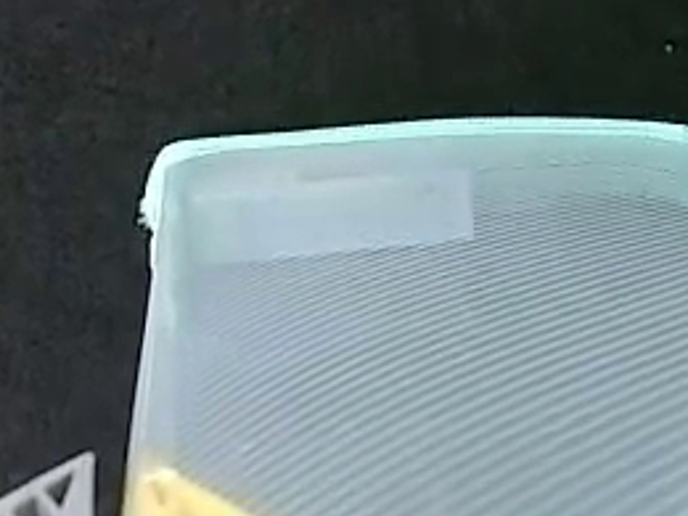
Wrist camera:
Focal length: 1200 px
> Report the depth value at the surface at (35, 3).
9.5 inches.
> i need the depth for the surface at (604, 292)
8.9 inches.
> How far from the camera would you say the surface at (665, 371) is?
8.5 inches.
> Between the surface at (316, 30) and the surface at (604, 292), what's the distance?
3.1 inches.
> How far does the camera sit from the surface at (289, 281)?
9.1 inches.
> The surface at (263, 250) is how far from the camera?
9.2 inches.
